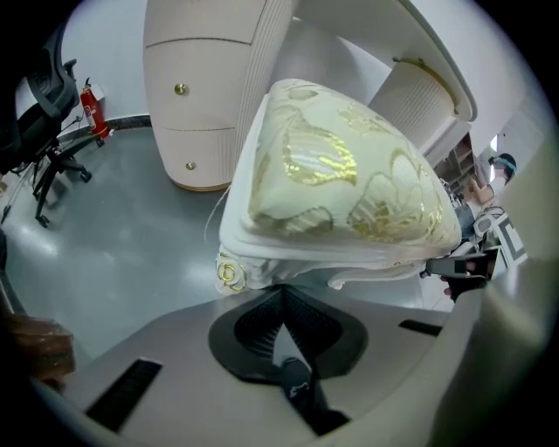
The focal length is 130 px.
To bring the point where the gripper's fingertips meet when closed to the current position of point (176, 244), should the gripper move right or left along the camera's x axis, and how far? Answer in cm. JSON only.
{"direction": "left", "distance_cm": 33.1}

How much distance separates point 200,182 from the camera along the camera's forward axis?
0.40 meters

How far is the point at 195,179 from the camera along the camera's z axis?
0.39 m

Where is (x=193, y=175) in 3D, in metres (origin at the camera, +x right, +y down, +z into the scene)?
(-0.279, -0.150, 0.369)

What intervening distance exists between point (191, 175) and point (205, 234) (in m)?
0.20

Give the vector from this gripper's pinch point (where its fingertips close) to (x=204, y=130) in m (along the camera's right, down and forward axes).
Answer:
(-0.195, -0.281, 0.155)

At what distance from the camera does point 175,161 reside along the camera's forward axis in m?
0.32

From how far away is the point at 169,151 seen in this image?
0.960 ft

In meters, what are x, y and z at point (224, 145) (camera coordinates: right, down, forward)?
(-0.159, -0.220, 0.334)

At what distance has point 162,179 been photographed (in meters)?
0.43

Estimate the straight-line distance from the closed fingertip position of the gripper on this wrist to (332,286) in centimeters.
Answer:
39.7

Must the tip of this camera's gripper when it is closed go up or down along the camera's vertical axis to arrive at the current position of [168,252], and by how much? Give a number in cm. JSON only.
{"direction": "down", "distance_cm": 4.3}

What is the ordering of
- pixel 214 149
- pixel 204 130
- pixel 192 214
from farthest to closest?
pixel 192 214, pixel 214 149, pixel 204 130

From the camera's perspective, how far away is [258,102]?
29.8 centimetres

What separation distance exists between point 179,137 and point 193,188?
0.20m

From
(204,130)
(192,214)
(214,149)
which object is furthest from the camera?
(192,214)

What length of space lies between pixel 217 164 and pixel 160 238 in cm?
30.5

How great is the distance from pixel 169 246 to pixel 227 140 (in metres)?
0.36

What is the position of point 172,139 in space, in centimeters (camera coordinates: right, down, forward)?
(-28.5, -21.9, 25.8)

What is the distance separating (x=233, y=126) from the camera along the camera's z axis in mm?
300

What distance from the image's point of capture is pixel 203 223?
0.41 m

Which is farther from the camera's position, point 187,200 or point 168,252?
point 187,200

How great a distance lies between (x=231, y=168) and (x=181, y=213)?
23.6cm

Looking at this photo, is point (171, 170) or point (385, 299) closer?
point (171, 170)

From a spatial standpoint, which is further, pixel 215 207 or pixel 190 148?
pixel 215 207

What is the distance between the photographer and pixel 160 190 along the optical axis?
15.94 inches

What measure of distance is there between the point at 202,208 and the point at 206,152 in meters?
0.20
